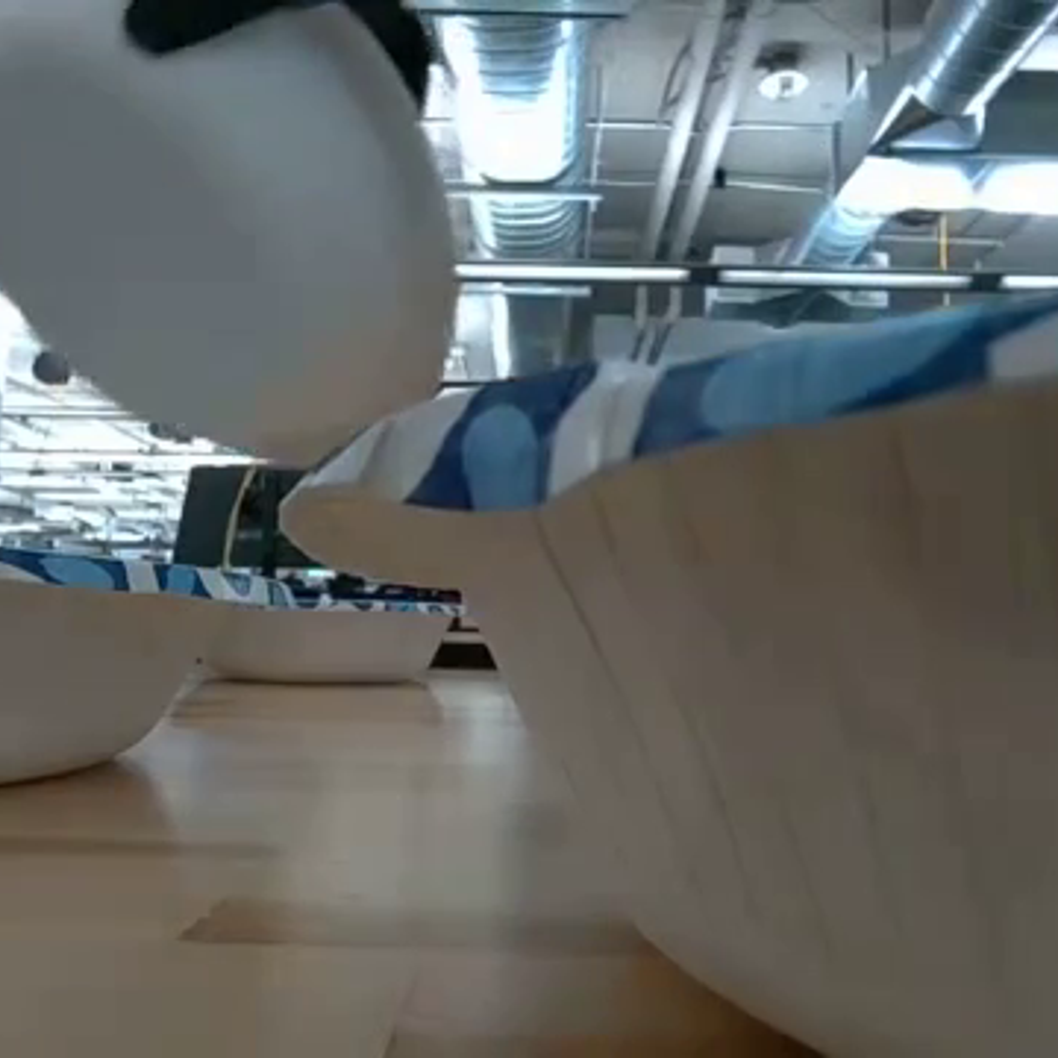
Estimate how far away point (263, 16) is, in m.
0.239
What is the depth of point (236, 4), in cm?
23.1
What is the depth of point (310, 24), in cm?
25.3
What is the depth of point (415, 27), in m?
0.310
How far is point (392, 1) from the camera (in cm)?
26.4
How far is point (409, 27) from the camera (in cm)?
31.0
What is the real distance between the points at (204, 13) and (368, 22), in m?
0.053
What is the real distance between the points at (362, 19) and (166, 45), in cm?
5.9
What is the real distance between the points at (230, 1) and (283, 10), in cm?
1.7
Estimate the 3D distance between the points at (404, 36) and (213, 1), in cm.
9.6
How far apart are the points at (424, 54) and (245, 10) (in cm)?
8.5
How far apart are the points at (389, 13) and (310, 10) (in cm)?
2.9
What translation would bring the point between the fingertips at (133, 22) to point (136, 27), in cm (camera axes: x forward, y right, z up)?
-0.1, 0.1, -0.2
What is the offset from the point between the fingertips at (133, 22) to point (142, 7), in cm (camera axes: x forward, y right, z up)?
-0.3, 0.4, 0.2
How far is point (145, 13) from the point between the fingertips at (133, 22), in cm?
0.5
